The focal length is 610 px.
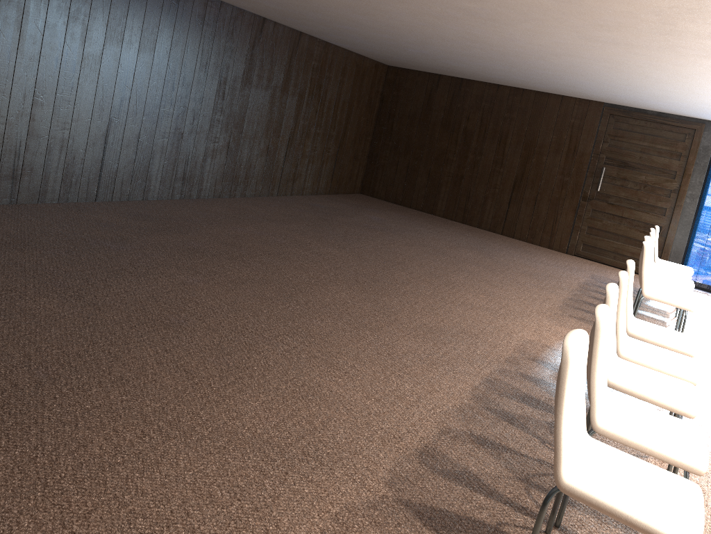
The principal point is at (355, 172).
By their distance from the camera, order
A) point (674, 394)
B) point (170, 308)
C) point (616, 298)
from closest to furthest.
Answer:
point (674, 394), point (616, 298), point (170, 308)

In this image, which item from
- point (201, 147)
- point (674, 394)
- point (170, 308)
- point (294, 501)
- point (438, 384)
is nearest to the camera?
point (294, 501)

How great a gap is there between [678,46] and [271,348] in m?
3.54

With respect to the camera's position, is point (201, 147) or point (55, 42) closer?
point (55, 42)

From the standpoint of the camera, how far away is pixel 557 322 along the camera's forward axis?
5670mm

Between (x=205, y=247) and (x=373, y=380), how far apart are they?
2.59 meters

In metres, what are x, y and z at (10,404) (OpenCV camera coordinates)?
(-1.46, 0.98, 2.59)

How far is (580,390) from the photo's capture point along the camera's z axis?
236 cm

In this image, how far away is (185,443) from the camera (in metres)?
2.57

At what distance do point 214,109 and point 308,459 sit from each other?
5622mm

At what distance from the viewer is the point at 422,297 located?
18.1 ft

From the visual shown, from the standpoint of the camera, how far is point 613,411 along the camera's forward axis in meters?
2.73

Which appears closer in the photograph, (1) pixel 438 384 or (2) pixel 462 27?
(1) pixel 438 384

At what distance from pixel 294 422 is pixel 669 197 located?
7953 millimetres

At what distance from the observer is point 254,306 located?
4.36 metres

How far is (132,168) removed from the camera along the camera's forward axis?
22.2 feet

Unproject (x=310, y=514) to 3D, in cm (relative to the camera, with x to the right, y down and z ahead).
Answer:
(-17, 129, 231)

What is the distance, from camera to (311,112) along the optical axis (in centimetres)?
951

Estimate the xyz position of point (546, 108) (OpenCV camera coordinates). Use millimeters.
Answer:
(3112, -1052, 9899)

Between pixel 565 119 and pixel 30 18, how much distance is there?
764 centimetres

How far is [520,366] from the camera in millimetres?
4337

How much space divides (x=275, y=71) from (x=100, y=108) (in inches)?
112
